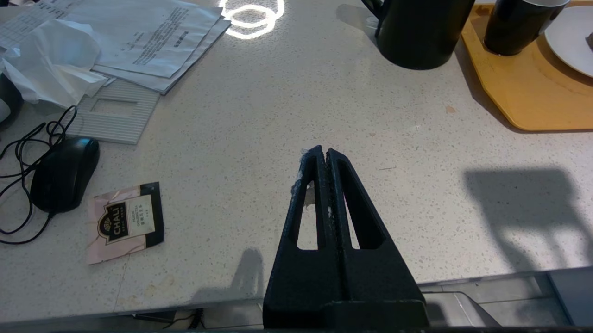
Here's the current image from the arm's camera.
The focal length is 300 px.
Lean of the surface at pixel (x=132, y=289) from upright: 90 deg
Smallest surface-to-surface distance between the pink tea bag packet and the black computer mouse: 10 mm
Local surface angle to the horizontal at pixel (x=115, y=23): 0 deg
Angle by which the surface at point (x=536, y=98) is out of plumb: 89 deg
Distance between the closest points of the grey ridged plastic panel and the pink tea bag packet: 74 mm
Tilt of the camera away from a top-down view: 30 deg
